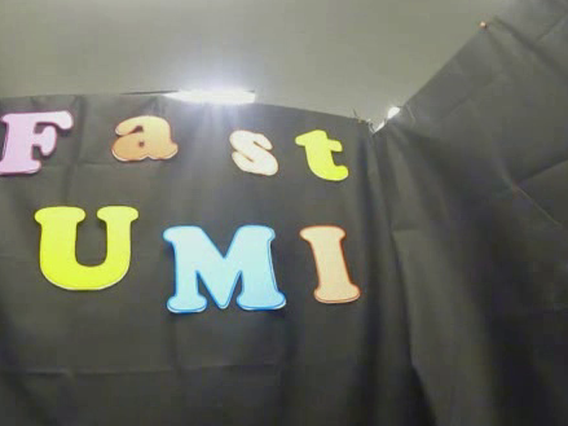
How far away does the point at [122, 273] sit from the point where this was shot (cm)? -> Approximately 113.4 cm
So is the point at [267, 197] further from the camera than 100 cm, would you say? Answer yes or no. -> Yes
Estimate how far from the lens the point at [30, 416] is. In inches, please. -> Approximately 32.1 in
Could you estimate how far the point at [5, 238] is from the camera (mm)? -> Approximately 1047 mm
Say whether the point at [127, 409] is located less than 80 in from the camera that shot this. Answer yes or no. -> Yes
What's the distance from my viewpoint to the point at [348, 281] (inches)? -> Approximately 54.9 in
